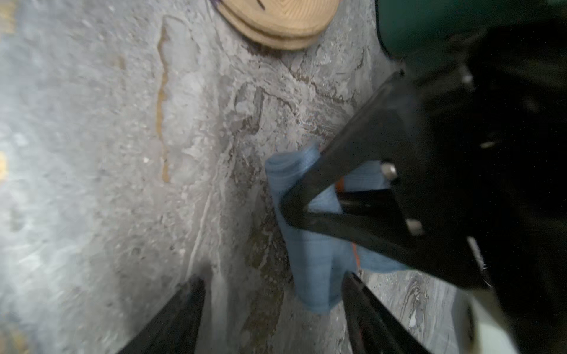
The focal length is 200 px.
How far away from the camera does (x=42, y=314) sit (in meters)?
0.074

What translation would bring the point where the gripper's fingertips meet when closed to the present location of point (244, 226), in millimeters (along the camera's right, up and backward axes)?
(-16, 22, -20)

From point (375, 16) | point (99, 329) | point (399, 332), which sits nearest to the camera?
point (399, 332)

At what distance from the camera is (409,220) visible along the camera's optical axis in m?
0.064

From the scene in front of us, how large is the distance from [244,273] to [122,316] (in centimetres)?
5.8

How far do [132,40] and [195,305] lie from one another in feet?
0.341

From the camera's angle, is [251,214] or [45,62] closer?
[45,62]

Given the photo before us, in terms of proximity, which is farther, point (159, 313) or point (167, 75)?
point (167, 75)

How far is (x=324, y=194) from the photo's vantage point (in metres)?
0.102

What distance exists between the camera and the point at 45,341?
7.5 centimetres

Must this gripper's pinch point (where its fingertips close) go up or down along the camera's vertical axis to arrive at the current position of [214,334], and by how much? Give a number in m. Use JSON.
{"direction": "down", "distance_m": 0.034}

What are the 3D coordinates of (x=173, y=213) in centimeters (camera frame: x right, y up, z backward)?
(-4.7, -1.8, -9.4)

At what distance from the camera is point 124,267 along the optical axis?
0.086 m

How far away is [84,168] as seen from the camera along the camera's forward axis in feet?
0.251

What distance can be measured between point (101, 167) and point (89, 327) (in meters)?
0.062

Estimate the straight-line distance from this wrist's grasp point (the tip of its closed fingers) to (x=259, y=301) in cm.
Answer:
4.0

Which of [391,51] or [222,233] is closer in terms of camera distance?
[222,233]

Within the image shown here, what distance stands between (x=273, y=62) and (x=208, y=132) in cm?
5.4

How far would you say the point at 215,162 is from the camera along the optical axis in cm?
10.3

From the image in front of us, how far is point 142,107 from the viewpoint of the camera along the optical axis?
0.084 metres

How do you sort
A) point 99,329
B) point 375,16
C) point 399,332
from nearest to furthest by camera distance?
point 399,332 → point 99,329 → point 375,16

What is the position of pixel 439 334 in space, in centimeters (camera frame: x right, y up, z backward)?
(25.7, -23.4, -30.8)

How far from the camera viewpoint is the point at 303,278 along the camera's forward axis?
0.384 feet

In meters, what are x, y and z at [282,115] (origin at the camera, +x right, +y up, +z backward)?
(0.005, 0.033, -0.122)

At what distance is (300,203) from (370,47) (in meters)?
0.142

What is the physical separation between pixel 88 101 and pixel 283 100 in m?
0.090

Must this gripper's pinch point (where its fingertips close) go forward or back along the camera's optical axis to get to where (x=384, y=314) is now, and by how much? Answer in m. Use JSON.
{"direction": "back", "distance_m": 0.026}
